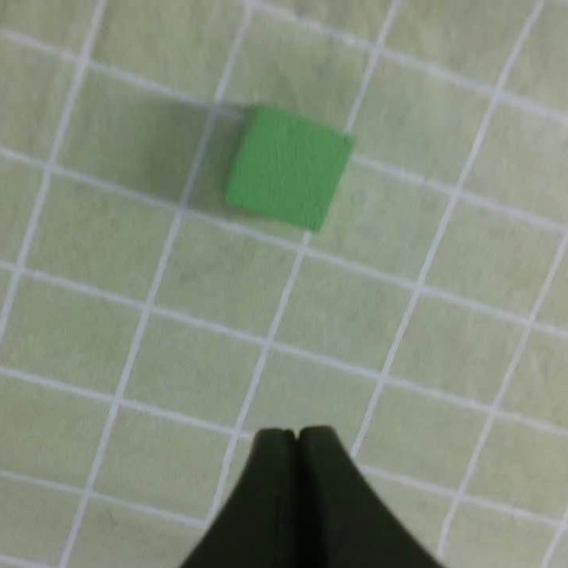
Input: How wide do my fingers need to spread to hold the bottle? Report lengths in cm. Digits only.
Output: not in view
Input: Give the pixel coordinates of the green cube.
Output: (289, 167)
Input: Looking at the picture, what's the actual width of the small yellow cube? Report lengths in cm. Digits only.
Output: not in view
